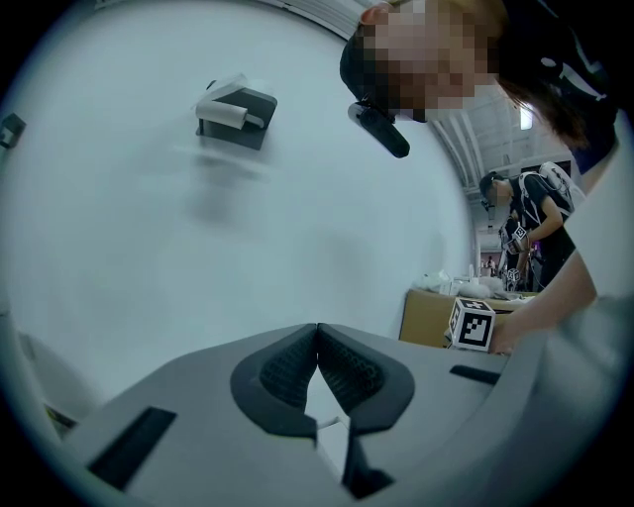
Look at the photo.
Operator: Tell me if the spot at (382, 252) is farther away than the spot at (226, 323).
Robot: yes
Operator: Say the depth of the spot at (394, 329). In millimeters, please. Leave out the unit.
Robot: 626
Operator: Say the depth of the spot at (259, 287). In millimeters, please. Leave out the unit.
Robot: 348
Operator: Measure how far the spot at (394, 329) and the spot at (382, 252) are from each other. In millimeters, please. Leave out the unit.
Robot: 392
